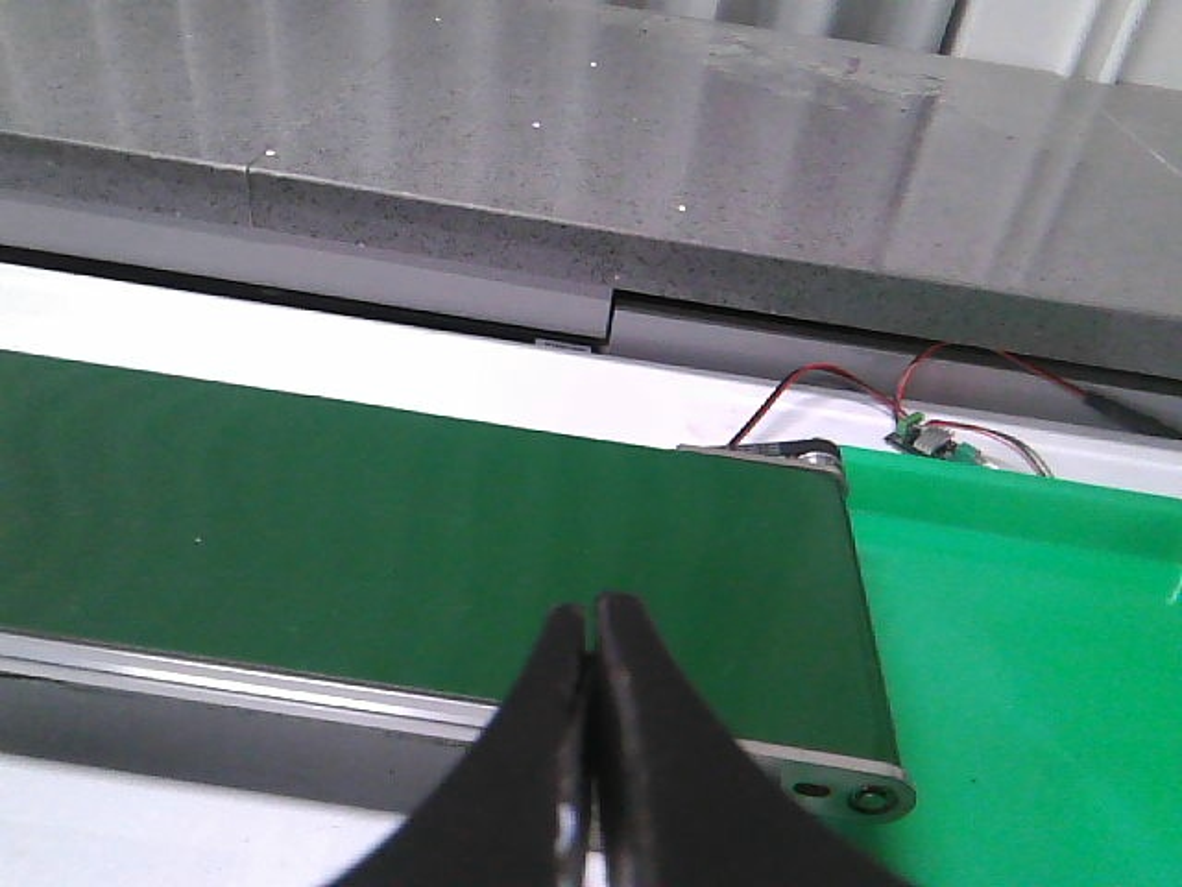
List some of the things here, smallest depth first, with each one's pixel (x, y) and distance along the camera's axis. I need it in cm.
bright green panel: [274, 529]; 34.6 cm
bright green panel: [1029, 631]; 43.7 cm
gray stone slab: [710, 163]; 65.7 cm

